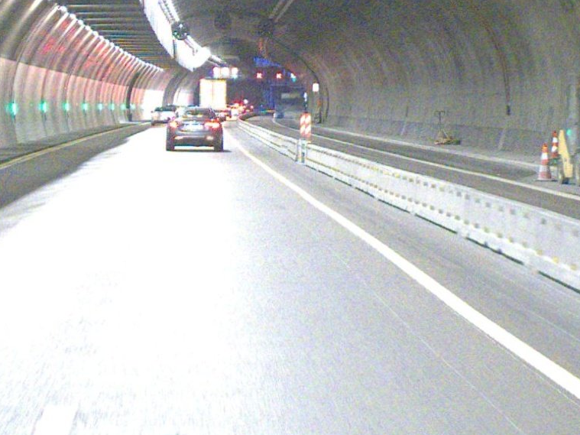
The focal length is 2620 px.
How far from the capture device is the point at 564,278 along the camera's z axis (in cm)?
2267

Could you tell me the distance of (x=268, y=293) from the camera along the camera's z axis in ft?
67.2

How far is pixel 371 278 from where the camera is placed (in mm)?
22584

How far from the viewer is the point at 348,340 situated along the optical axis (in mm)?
16907

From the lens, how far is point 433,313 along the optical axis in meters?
19.0

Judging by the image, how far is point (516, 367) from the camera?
604 inches

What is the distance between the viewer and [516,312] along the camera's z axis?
19361 mm

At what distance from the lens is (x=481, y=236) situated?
1162 inches
